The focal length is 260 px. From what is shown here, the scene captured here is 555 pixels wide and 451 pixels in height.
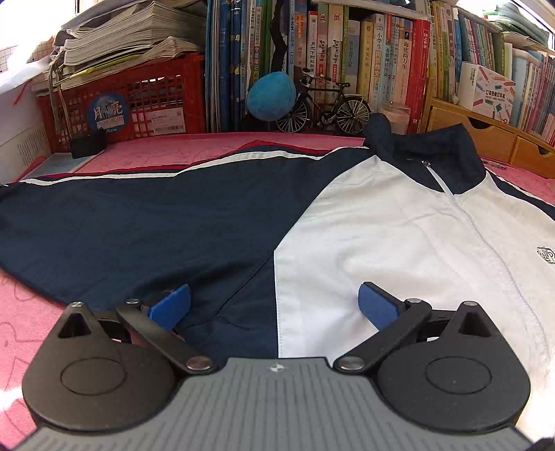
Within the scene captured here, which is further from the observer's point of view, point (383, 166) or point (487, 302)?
point (383, 166)

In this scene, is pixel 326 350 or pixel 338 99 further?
pixel 338 99

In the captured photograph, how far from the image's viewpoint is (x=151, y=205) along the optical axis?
8.48 inches

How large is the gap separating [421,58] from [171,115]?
0.412 metres

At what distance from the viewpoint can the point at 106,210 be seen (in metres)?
0.206

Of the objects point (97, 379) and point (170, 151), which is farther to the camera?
point (170, 151)

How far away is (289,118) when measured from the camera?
0.383 metres

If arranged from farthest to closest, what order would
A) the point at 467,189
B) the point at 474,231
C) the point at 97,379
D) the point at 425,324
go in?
1. the point at 467,189
2. the point at 474,231
3. the point at 425,324
4. the point at 97,379

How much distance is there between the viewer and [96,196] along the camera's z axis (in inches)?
8.86

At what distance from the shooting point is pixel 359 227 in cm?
18.8

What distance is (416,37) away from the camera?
295 mm

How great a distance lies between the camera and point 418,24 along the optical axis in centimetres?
27.4

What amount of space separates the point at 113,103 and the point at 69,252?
31.0 centimetres

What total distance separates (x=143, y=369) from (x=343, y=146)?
366mm

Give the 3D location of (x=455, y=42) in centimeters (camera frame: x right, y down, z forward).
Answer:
(34.5, -35.1, 31.2)

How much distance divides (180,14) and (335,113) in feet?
0.983

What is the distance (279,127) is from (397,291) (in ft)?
1.055

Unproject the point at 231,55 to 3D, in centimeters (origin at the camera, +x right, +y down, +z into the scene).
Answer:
(-6.7, -25.0, 32.0)

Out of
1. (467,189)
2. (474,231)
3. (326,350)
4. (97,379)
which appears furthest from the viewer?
(467,189)

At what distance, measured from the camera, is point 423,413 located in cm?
3.5

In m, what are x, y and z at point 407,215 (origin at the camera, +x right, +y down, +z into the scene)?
(0.112, -0.008, 0.202)

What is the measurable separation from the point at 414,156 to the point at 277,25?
0.277 m

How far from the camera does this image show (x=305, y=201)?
21.3 centimetres
